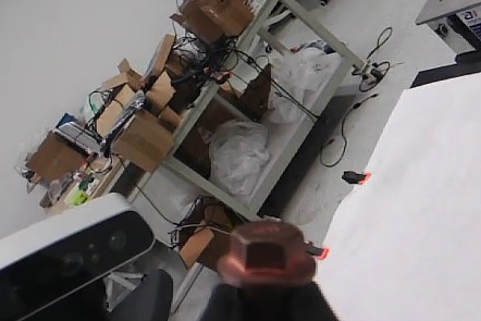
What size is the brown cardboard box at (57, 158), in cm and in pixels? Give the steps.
True span ≈ 26.9 cm
Edge pixels: (42, 179), (68, 144)
Span in pixels = sqrt((68 - 42)^2 + (179 - 144)^2) = 44 px
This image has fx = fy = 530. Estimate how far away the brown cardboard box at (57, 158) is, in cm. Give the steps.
Depth = focal length * true span / span in pixels = 530 * 26.9 / 44 = 324.0 cm
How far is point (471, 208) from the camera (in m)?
0.564
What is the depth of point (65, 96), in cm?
368.1
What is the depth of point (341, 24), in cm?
322.2
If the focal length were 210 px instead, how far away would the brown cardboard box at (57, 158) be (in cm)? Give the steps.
Depth = focal length * true span / span in pixels = 210 * 26.9 / 44 = 128.4 cm
